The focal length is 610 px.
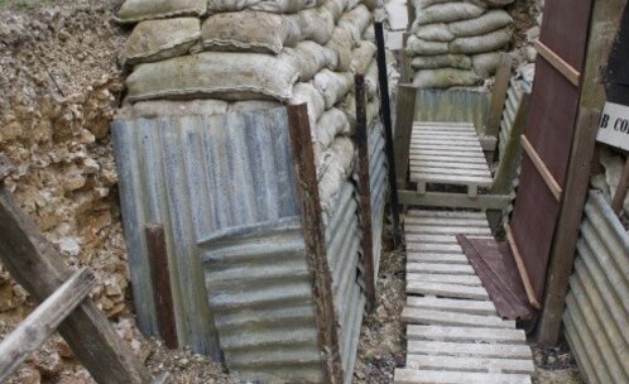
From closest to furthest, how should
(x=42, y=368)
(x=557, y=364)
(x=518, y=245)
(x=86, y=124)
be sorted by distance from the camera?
(x=42, y=368)
(x=86, y=124)
(x=557, y=364)
(x=518, y=245)

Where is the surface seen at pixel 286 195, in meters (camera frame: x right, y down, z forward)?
(-0.15, 0.02, 3.26)

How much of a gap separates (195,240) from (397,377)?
64.7 inches

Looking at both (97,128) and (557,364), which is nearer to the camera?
(97,128)

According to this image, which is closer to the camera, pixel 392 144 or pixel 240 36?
pixel 240 36

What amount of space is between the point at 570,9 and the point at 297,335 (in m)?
2.86

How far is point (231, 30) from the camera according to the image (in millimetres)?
3449

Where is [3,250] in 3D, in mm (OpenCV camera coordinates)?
(-1043, 195, 2093)

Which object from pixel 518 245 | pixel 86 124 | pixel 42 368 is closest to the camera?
pixel 42 368

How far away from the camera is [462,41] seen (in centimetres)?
909

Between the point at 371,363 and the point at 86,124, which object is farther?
the point at 371,363

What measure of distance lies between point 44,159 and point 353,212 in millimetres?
2216

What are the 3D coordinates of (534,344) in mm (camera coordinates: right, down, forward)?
(1633, 1124, 4529)

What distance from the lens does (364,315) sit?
4.81 m

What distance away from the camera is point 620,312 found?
3396 mm

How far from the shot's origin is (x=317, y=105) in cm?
379

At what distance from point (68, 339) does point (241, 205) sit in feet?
4.31

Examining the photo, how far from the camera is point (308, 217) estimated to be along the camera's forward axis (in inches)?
127

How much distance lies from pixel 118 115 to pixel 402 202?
3.74 meters

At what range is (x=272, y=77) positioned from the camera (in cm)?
330

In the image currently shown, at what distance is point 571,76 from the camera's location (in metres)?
3.95

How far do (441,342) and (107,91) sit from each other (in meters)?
2.83

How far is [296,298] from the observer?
3.39 meters
